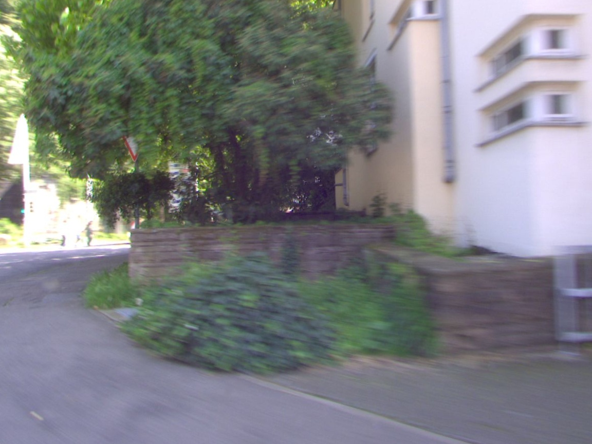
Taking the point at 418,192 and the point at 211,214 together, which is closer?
the point at 418,192

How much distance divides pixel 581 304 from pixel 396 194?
4.90 m

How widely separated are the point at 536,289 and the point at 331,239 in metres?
3.68

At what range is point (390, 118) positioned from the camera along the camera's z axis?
7718 millimetres

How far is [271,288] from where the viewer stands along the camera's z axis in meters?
4.74

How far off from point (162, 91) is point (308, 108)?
230 cm

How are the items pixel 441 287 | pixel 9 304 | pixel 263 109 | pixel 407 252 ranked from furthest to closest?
pixel 9 304
pixel 263 109
pixel 407 252
pixel 441 287

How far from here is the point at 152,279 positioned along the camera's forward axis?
7.67m

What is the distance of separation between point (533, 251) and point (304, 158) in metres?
3.25

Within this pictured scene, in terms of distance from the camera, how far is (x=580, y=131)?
578 centimetres

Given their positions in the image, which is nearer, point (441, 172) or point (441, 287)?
point (441, 287)

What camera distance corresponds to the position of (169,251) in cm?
772

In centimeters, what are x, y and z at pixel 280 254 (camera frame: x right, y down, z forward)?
(-23, 49, 787)

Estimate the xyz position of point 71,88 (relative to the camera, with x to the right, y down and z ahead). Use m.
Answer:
(-3.27, -1.88, 7.36)

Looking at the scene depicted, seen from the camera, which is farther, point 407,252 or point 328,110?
point 328,110

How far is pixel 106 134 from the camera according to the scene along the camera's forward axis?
23.7ft

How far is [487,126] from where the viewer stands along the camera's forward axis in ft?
23.5

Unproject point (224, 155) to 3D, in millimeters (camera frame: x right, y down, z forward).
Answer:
(-1404, -1248, 9884)

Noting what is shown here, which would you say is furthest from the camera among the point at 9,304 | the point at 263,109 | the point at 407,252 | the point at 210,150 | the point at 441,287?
the point at 210,150

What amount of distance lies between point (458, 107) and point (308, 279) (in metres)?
3.51

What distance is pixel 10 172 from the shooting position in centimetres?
4448

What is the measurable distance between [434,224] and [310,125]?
106 inches

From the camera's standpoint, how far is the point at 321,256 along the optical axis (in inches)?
314
